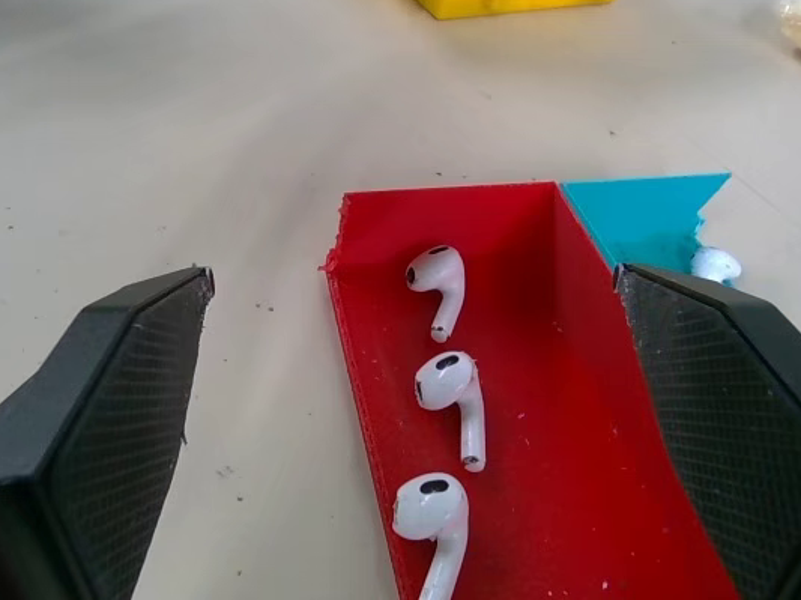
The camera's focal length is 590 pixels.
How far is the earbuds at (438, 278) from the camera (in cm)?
19.7
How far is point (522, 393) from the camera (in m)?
0.189
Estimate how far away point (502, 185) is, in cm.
19.3
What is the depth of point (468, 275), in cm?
21.7
